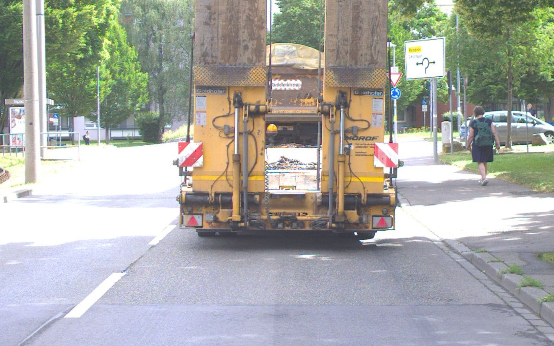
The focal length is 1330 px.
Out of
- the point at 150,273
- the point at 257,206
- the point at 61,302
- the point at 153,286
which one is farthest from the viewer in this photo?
the point at 257,206

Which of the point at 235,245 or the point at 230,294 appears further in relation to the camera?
the point at 235,245

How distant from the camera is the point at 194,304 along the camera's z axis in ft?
36.8

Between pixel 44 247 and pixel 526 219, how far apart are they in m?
7.36

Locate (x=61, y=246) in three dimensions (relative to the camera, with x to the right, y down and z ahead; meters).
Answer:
(-2.64, 0.89, 16.41)

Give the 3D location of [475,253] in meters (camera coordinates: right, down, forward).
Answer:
(2.31, 0.94, 15.52)

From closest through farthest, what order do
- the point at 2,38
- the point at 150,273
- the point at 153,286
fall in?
the point at 153,286 < the point at 150,273 < the point at 2,38

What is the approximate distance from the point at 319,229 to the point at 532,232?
381 cm

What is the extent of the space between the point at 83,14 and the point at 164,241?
4671 centimetres

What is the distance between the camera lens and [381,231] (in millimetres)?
15210

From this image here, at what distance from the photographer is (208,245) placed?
16.5m

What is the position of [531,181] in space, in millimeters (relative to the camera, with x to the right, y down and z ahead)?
(5308, 175, 27711)

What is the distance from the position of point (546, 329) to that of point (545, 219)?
31.0 ft

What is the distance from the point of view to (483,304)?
11.3 m

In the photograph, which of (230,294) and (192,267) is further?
(192,267)

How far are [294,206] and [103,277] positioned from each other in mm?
2930

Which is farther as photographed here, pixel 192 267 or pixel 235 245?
pixel 235 245

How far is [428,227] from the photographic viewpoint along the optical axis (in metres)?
19.4

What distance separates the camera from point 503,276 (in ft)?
43.1

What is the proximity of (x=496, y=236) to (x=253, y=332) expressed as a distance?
827 cm

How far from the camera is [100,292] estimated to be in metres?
12.0

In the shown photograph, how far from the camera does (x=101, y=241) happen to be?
16.9 meters

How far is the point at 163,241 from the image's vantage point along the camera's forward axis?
16.9 metres
